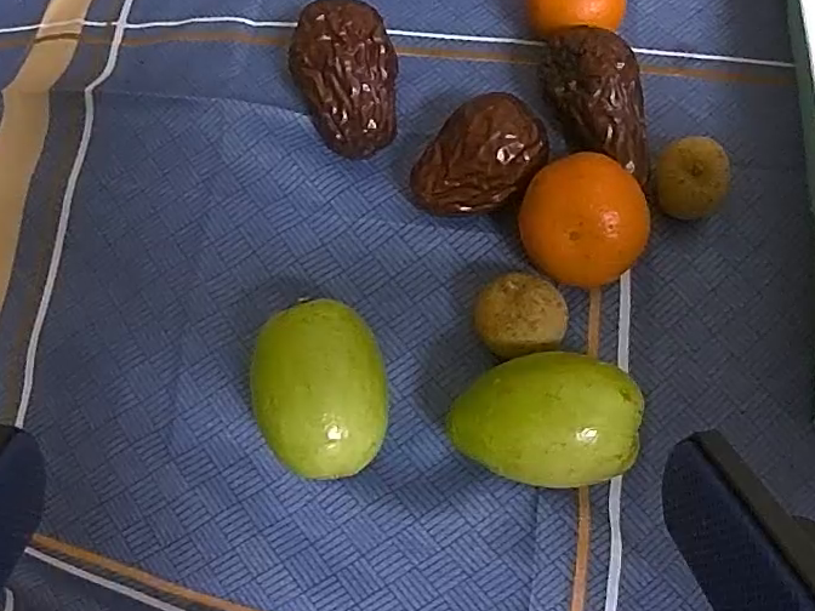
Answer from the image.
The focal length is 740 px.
Which way, rightward or leftward in the camera's view, must the rounder green fruit at (318, 378) be slid to knock into the small tan fruit at (695, 171)?
rightward
In Hebrew reading order, which of the small tan fruit at (695, 171) or the dark wrinkled fruit at (337, 56) would be read first?
the small tan fruit
Trimming the image upward from its lower edge, which of the dark wrinkled fruit at (337, 56) or the rounder green fruit at (318, 378) is the last to be trimmed off?
the dark wrinkled fruit
